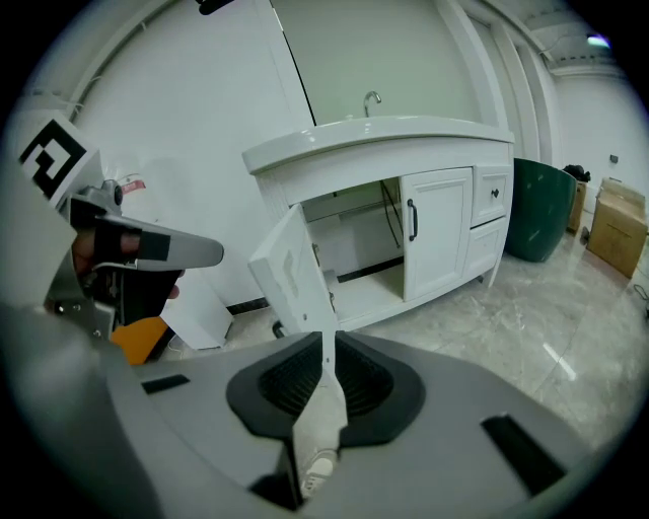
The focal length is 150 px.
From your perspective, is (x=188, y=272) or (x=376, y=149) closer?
(x=376, y=149)

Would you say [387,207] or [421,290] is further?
[387,207]

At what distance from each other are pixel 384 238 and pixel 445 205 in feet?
1.747

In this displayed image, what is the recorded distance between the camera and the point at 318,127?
0.800 feet

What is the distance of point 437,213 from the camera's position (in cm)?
39.4

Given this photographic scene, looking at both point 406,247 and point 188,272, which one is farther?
point 188,272

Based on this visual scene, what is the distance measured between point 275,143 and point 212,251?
247 millimetres

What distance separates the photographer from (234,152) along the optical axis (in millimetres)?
626

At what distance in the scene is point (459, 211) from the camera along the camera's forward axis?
1.307ft

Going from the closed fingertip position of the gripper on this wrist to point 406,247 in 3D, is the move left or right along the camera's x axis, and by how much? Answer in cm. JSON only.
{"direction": "right", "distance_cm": 25.1}

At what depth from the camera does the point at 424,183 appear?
349 mm

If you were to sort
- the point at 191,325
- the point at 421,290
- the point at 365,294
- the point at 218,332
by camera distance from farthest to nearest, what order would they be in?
the point at 218,332
the point at 191,325
the point at 365,294
the point at 421,290

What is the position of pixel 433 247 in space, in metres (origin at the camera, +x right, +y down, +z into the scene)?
(0.354, -0.037, 0.449)

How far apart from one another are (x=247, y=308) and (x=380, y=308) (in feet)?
3.171

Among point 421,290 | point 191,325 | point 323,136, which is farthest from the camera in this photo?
point 191,325

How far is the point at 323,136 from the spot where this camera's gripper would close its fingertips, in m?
0.327

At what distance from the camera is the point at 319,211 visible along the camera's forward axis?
801 mm

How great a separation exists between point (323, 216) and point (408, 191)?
0.517 meters

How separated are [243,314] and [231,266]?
1.361 feet

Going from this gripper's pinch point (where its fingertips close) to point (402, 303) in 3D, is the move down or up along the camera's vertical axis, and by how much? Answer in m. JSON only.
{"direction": "down", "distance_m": 0.122}

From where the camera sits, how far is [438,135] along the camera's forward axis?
282mm

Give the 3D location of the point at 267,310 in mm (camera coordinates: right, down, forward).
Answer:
(-425, 372, 1036)

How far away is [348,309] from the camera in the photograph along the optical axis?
0.612 metres

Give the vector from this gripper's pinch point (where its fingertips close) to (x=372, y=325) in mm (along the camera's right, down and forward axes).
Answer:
(243, 288, 624)

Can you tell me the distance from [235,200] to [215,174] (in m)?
0.184

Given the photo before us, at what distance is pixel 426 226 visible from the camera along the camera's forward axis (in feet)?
1.344

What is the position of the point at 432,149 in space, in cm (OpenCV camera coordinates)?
(28.1, -29.0, 30.7)
